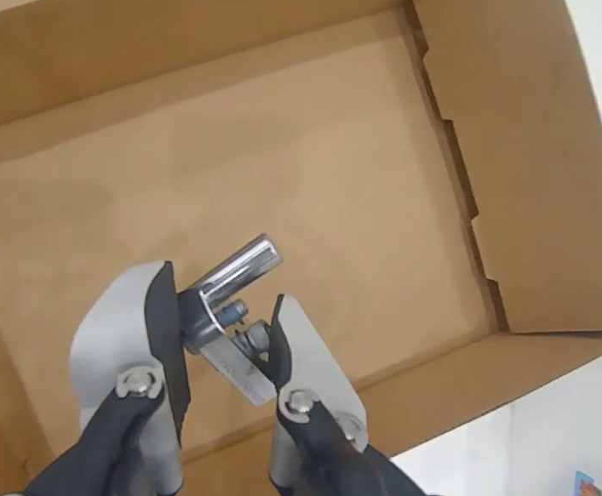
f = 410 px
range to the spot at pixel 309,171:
24.4 centimeters.
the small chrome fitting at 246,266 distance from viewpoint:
14.0 centimeters.
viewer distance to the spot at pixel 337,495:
7.2 centimeters.
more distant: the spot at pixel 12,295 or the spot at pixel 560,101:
The spot at pixel 560,101.
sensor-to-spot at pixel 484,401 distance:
20.5 centimeters.
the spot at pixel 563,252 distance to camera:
24.4 centimeters.
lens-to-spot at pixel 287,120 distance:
24.1 centimeters.
